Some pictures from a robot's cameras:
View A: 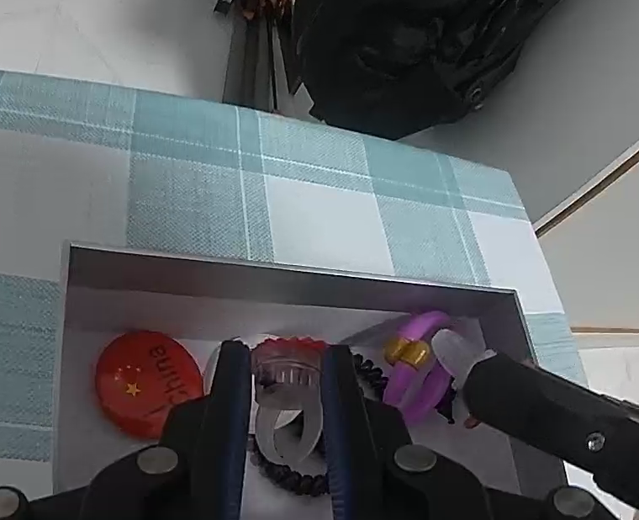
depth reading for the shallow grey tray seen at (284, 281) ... 6.8 inches.
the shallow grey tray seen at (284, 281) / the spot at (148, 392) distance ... 2.6 inches.
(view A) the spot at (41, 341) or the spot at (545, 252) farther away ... The spot at (545, 252).
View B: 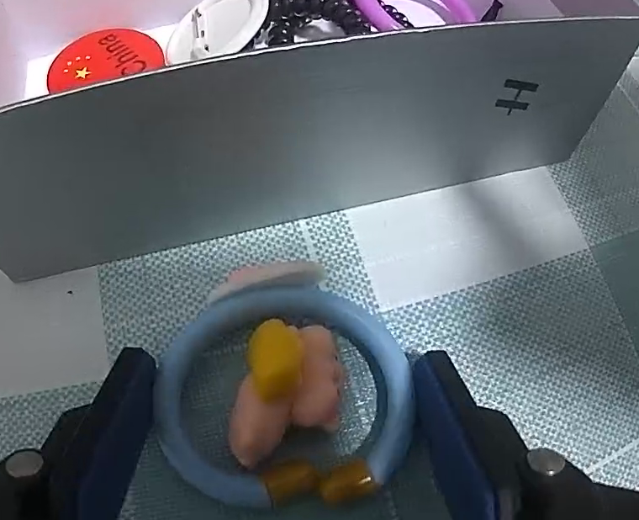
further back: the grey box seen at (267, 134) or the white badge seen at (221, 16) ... The white badge.
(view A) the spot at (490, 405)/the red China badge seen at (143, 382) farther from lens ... The red China badge seen at (143, 382).
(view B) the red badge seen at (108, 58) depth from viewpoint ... 6.2 inches.
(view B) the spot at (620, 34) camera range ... 4.2 inches.
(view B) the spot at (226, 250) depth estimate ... 5.4 inches.
